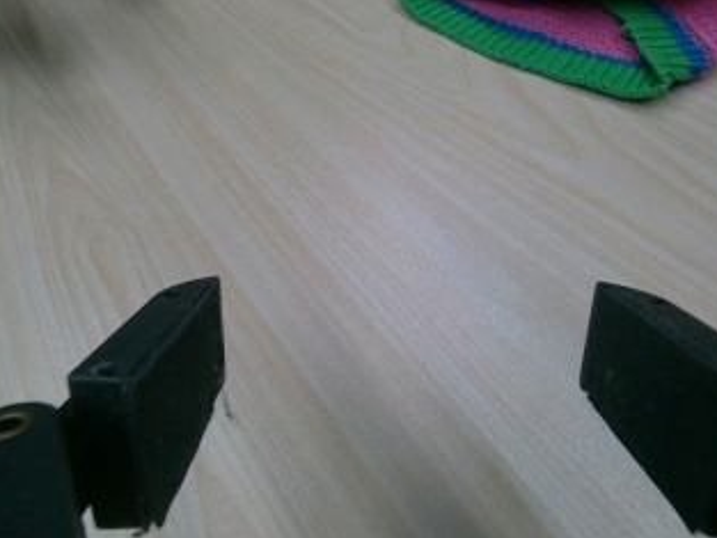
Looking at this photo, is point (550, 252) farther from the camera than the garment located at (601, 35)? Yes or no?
No
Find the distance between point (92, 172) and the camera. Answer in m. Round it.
0.22
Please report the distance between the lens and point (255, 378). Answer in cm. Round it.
16
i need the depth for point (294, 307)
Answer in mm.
168
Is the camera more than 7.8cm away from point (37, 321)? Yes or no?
Yes
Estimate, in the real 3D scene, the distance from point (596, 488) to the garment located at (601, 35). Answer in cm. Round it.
19
